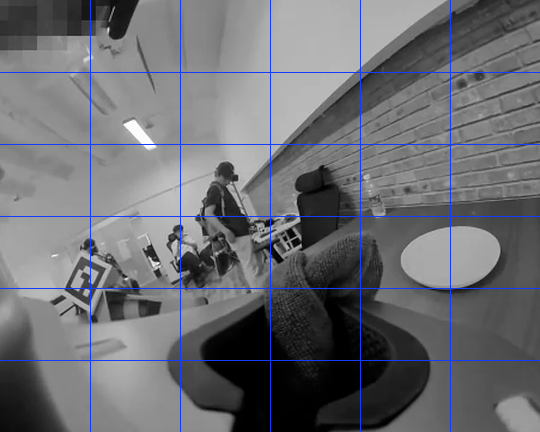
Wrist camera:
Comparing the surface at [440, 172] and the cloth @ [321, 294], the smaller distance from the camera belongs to the cloth @ [321, 294].
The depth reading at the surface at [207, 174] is 14 ft.
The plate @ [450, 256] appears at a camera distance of 1 ft.
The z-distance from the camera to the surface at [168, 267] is 13 ft.
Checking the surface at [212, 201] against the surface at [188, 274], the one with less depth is the surface at [212, 201].
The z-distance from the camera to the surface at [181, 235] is 13 ft.
